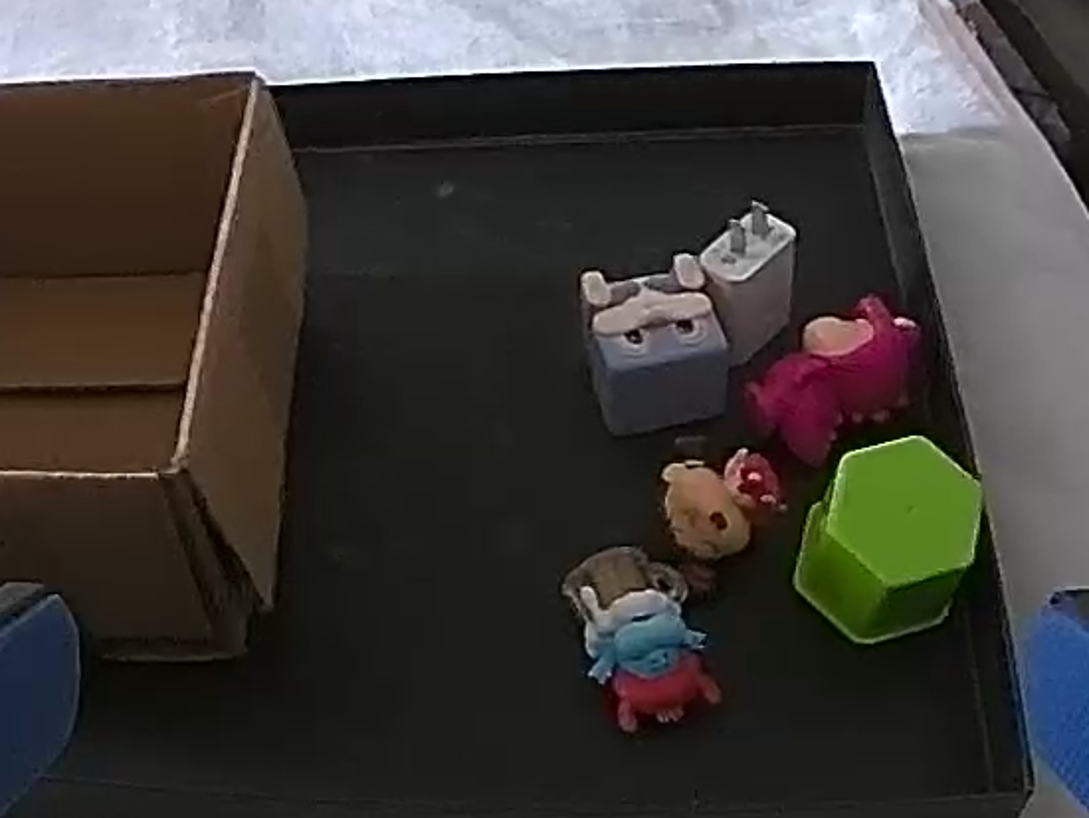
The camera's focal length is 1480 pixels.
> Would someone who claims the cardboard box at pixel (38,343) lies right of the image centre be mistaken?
yes
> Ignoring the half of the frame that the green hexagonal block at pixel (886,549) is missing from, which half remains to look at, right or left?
right
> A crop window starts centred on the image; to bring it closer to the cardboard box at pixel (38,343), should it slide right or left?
left
